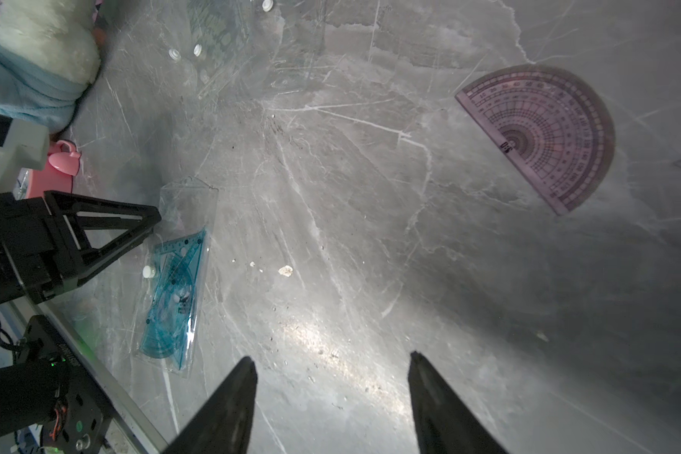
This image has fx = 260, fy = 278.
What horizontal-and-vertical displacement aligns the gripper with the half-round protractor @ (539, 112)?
Right 0.135 m; up 0.074 m.
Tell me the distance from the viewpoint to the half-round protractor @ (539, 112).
0.164 m.
